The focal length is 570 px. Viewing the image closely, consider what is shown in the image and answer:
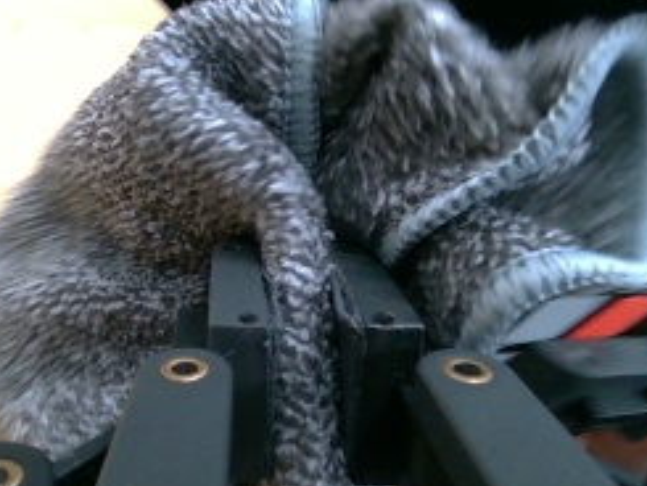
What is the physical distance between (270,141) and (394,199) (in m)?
0.023

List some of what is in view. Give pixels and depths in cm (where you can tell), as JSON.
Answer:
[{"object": "grey fuzzy cloth", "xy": [202, 204], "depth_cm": 10.0}, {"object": "cube", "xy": [627, 315]}]

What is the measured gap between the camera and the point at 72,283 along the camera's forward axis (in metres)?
0.110

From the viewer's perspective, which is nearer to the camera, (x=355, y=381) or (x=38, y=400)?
(x=355, y=381)

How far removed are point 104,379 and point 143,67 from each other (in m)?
0.061

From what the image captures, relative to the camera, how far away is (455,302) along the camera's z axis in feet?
0.305

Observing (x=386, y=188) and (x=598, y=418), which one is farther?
(x=598, y=418)

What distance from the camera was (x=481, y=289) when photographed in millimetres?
91

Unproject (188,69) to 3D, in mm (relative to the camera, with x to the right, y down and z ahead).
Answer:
(-25, -32, 104)

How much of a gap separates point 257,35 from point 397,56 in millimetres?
25

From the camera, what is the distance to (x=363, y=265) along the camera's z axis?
0.098 meters

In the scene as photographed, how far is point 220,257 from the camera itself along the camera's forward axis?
9.6 centimetres

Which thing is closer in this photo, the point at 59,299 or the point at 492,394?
the point at 492,394

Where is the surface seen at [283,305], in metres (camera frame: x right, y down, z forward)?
(-0.006, 0.010, 0.088)

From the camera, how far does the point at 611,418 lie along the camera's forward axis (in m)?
0.127

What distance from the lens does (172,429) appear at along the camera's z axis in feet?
0.193

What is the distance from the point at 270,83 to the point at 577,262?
59 millimetres

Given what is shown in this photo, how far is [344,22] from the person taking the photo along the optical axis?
103 mm
